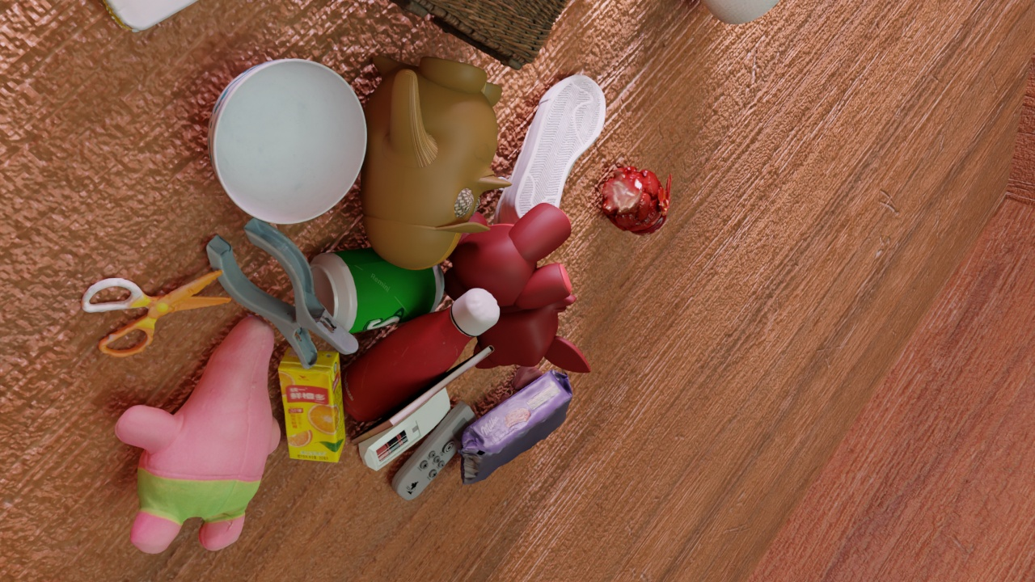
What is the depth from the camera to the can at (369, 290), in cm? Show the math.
Edges: (317, 297), (443, 274)
True size across the view ≈ 14.0 cm
Size in the image = √((443 - 317)² + (297 - 274)²) = 128 px
Focal length ≈ 740 px
Distance = focal length × true size / size in the image = 740 × 14.0 / 128 = 80.9 cm
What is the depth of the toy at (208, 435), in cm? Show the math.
Edges: (232, 328), (232, 543)
True size across the view ≈ 21.4 cm
Size in the image = 543 - 328 = 215 px
Distance = focal length × true size / size in the image = 740 × 21.4 / 215 = 73.7 cm
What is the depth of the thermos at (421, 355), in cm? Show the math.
Edges: (345, 409), (493, 296)
True size across the view ≈ 20.4 cm
Size in the image = √((493 - 345)² + (409 - 296)²) = 186 px
Distance = focal length × true size / size in the image = 740 × 20.4 / 186 = 81.2 cm
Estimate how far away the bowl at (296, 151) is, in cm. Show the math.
Edges: (287, 59), (287, 224)
True size across the view ≈ 14.9 cm
Size in the image = 224 - 59 = 165 px
Distance = focal length × true size / size in the image = 740 × 14.9 / 165 = 66.8 cm
